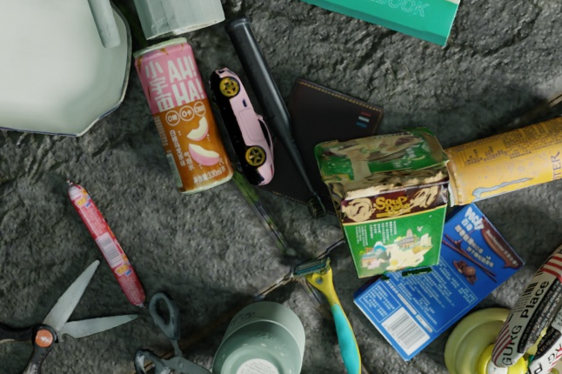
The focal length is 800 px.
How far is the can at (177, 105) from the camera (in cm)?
78.7
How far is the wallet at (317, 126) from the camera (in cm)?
80.6
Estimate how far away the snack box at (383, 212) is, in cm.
76.4
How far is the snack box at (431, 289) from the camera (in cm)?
81.0
